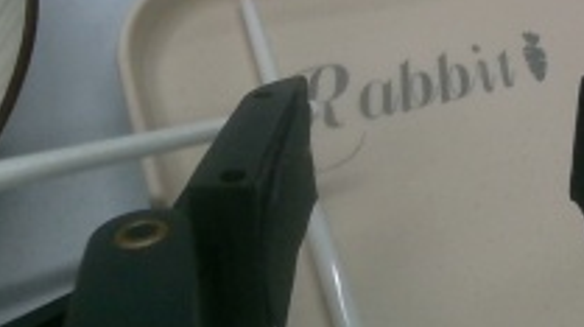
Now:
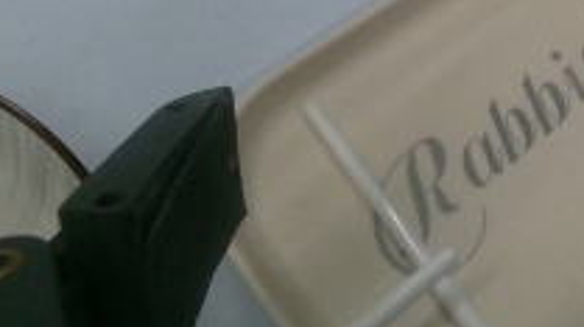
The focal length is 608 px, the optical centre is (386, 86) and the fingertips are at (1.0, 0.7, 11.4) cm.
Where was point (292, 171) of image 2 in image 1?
[208, 43]
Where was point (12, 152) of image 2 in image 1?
out of view
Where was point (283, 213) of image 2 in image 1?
[183, 68]
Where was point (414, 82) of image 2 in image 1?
[345, 21]
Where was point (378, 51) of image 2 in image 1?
out of view
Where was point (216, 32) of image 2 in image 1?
out of view
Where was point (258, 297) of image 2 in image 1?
[125, 93]
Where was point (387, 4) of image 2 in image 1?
out of view
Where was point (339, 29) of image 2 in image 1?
out of view
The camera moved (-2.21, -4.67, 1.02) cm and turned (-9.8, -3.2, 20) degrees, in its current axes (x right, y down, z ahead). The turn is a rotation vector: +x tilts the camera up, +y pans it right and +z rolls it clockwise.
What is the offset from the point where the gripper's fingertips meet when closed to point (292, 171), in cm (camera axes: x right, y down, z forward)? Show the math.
Same point in image 1: (208, 43)
Lens distortion: small
Without the rotation = (208, 43) rotated by (9.8, 3.2, -20) degrees = (219, -1)
Shift in y = -1 − 171 = -172 px
Pixels from centre = -1 − 86 = -87 px
Depth = (focal length × move down − pixels from centre × move ahead) ÷ shift = (608 × (-4.67) − (-87) × 1.02) ÷ (-172) = (-2839.36 − (-88.74)) ÷ (-172) = -2750.62 ÷ (-172) = 16.0 cm
Right of the camera = (x − centre x) × depth ÷ focal length = (292 − 386) × 16.0 ÷ 608 = -2.5 cm
Down from the camera = (y − centre y) × depth ÷ focal length = (171 − 86) × 16.0 ÷ 608 = 2.2 cm
From the fingertips = (right, down, depth) − fingertips = (-2.5, 2.2, 16.0) − (1.0, 0.7, 11.4) = (-3.5, 1.5, 4.6) cm
Between the fingers? no
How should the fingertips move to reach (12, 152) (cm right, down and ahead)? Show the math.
Same point in image 1: out of view, so can't triangulate
Depth by eye ≈ 13.6 cm
Right of the camera = (x − centre x) × depth ÷ focal length = (12 − 386) × 13.6 ÷ 608 = -8.4 cm
Down from the camera = (y − centre y) × depth ÷ focal length = (152 − 86) × 13.6 ÷ 608 = 1.5 cm
From the fingertips = (right, down, depth) − fingertips = (-8.4, 1.5, 13.6) − (1.0, 0.7, 11.4) = (-9.4, 0.8, 2.2) cm
Between the fingers? no
